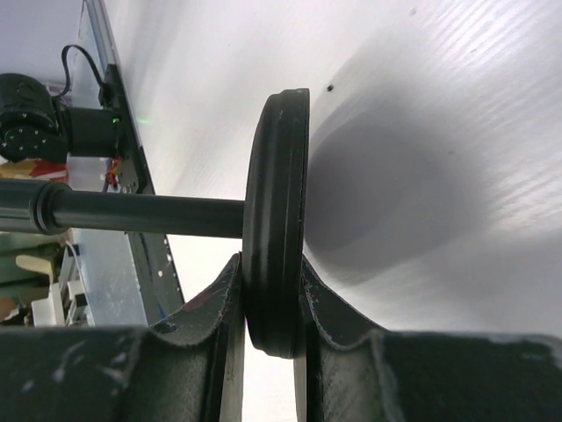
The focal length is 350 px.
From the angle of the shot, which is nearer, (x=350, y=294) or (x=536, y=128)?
(x=536, y=128)

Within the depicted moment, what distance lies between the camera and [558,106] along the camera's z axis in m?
0.105

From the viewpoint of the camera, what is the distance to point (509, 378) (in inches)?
1.24

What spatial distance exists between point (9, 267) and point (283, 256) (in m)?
4.492

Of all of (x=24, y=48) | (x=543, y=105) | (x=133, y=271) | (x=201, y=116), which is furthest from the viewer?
(x=24, y=48)

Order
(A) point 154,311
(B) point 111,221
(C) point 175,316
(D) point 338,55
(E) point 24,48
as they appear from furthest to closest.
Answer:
(E) point 24,48
(A) point 154,311
(D) point 338,55
(B) point 111,221
(C) point 175,316

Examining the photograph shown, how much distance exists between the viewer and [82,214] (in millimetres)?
150

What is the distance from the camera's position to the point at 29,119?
0.359 m

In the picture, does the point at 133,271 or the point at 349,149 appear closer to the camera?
the point at 349,149

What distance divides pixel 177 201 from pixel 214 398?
0.325ft

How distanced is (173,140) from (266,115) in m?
0.255

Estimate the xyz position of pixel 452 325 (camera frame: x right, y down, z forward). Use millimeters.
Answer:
(69, 45, 137)

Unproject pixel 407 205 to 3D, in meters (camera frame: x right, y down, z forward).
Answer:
(0.055, -0.004, 0.148)

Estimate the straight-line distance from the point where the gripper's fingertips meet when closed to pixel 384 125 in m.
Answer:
0.078

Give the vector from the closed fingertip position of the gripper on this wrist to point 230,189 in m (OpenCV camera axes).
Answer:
(-0.035, -0.039, 0.113)

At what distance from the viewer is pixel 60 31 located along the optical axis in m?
0.611

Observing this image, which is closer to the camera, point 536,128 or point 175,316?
point 175,316

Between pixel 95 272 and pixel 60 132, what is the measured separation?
377 millimetres

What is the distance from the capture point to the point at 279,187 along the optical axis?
0.097m

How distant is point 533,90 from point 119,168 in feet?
1.505

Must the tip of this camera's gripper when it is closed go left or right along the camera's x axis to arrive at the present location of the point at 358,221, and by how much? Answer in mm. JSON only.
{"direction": "right", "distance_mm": 42}

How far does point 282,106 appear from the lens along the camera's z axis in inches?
4.35

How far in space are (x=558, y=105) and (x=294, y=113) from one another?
0.081 m

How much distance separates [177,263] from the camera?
35.8 cm

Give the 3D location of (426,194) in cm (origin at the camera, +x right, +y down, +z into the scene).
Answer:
(6.0, -0.8, 14.1)

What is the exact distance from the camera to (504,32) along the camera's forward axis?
0.375ft

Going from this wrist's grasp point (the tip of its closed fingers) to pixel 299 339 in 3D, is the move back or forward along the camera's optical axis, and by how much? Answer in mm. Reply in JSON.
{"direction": "back", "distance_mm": 43}
